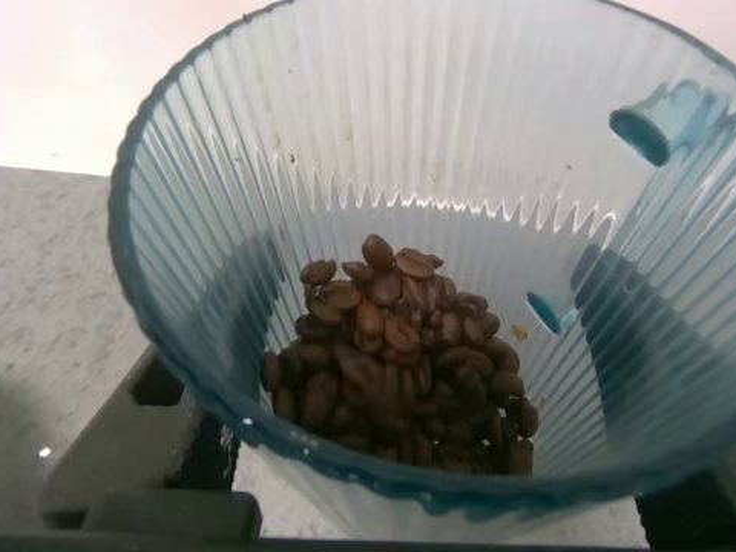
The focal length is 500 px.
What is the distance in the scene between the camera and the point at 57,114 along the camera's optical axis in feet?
1.281

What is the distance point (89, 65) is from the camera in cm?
35.2

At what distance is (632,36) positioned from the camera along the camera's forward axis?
10.7 centimetres

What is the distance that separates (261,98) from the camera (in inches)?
4.49

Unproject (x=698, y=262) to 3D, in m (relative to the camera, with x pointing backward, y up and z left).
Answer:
(-0.099, 0.003, -0.067)

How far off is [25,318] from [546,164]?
34.1 cm

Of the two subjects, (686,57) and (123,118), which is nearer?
(686,57)

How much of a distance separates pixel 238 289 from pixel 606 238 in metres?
0.091

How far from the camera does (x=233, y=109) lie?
10.9 centimetres

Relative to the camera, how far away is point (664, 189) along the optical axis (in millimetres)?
109

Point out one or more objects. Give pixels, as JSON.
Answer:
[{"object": "cup", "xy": [279, 169]}]

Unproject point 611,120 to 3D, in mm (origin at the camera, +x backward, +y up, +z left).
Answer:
(-116, 37, -58)

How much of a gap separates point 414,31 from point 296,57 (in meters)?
0.030

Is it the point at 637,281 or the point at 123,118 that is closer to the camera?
the point at 637,281

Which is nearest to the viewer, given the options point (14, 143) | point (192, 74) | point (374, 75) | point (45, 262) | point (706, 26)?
point (192, 74)

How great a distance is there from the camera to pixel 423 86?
0.426 ft

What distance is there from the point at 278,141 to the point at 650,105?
0.085 m

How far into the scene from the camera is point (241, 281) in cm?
11.3
